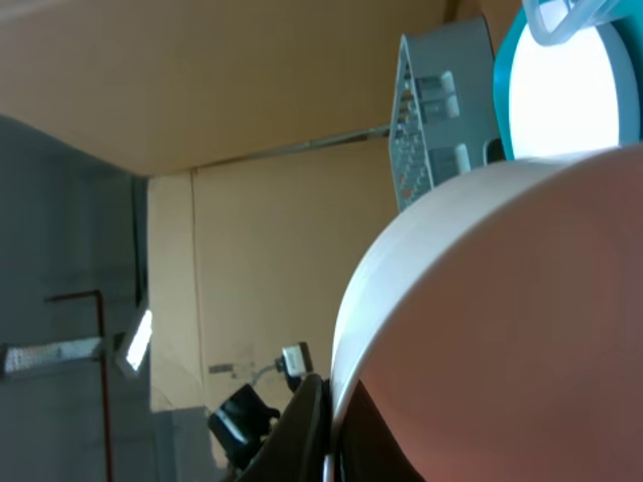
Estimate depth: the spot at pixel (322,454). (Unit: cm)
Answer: About 7.3 cm
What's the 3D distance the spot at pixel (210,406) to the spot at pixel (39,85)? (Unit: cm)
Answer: About 88.5 cm
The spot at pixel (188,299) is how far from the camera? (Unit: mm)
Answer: About 1245 mm
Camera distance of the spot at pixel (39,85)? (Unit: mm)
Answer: About 703 mm
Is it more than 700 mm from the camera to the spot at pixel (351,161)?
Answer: Yep
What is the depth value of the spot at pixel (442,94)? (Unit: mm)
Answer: About 535 mm
